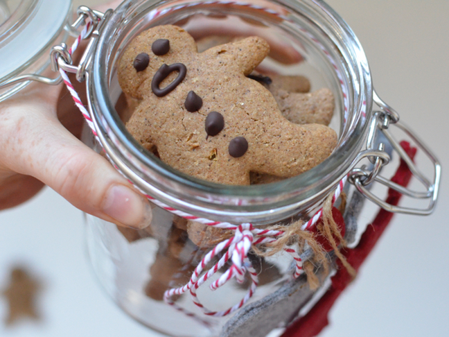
**How far is the metal wire clasp near (383,159) away from the cookie inside jar near (228,99), in millimetres?**
60 mm

**what is distance of the metal wire clasp near (383,159) to the camera
[millimetres]**
212 mm

**Give me the width of the metal wire clasp near (383,159), please. [millimetres]**
31 mm

**What gripper opening do I need for the cookie inside jar near (228,99), in millimetres?**
55 mm

